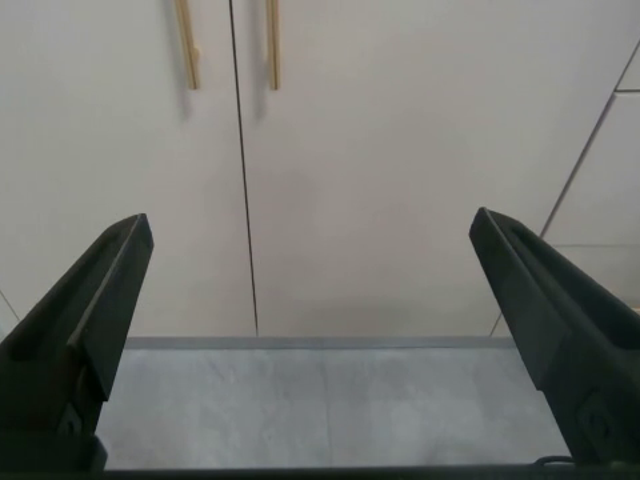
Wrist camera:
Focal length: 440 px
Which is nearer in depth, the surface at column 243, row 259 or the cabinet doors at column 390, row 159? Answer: the cabinet doors at column 390, row 159
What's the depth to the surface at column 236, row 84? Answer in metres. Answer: about 0.410m
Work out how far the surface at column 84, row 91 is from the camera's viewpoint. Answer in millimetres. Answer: about 405mm
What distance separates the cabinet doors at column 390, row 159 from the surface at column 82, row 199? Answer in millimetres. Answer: about 355mm
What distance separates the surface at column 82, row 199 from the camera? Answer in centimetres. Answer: about 48.4cm
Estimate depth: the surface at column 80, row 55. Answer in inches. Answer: about 15.1in
